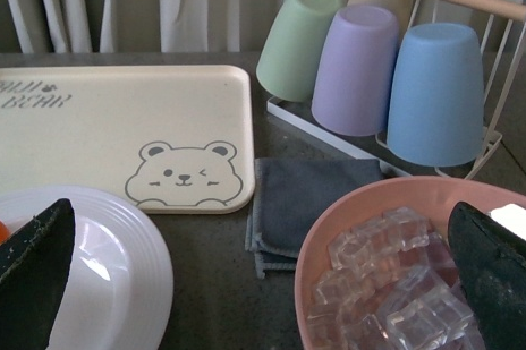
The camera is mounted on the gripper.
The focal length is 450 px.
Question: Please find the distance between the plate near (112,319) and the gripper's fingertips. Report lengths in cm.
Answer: 26.8 centimetres in a straight line.

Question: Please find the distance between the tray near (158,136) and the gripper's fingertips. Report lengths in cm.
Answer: 42.4 centimetres in a straight line.

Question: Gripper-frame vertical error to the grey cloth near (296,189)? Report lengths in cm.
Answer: You'd move 20.3 centimetres down.

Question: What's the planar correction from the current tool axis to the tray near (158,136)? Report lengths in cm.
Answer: Go 8.5 centimetres left and 21.2 centimetres down.

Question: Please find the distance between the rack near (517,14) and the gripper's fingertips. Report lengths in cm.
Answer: 35.8 centimetres in a straight line.

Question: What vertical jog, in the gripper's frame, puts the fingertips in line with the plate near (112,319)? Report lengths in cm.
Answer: Go 21.9 centimetres down.

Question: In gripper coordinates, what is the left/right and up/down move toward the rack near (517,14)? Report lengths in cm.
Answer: It's 22.6 centimetres right and 4.1 centimetres down in the gripper's frame.

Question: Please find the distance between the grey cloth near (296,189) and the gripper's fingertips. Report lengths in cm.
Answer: 33.0 centimetres in a straight line.

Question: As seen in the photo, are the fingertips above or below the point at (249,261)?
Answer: The fingertips appear above the point at (249,261) in the photo.

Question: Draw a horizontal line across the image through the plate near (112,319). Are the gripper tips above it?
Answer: Yes.

